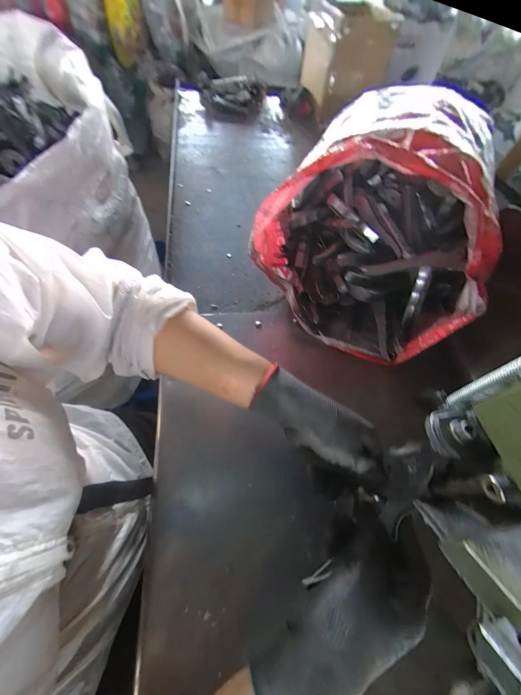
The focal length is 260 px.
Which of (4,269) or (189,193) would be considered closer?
(4,269)

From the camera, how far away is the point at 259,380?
9.31 inches

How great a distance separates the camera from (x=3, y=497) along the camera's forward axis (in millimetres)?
144

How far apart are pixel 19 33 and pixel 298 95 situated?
87.9cm

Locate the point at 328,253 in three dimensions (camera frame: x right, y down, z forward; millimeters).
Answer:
(107, -148, 401)

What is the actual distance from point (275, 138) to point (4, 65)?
90.4 cm

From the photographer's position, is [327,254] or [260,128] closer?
[327,254]

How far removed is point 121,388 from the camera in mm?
966

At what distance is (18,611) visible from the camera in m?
0.13

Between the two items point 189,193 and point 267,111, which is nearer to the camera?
point 189,193

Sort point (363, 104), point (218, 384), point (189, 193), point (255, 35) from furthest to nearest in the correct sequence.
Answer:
point (255, 35)
point (189, 193)
point (363, 104)
point (218, 384)

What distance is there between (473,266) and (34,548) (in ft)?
1.52

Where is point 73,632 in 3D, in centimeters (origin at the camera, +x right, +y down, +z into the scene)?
(-16.3, 24.8, 22.3)

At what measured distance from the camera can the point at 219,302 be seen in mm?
477

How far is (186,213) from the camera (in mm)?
617

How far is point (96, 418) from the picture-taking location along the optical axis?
372 mm

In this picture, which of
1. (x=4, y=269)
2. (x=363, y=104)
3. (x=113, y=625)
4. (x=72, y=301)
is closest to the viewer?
(x=4, y=269)

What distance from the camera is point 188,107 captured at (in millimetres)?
1032

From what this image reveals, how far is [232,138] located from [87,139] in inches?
20.34

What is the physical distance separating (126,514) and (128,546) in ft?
0.11

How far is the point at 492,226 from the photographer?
29.3 centimetres

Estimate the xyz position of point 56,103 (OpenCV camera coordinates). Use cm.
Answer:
(-67.4, -80.8, 84.5)

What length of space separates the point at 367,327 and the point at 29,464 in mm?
453
